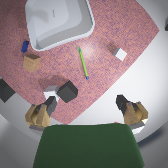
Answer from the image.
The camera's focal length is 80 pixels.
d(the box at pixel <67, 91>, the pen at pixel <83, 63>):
121 millimetres
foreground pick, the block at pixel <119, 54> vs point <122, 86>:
The block at pixel <119, 54>
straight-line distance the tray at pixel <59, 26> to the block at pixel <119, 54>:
244 millimetres
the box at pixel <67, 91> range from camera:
293 millimetres
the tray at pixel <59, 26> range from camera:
226 millimetres
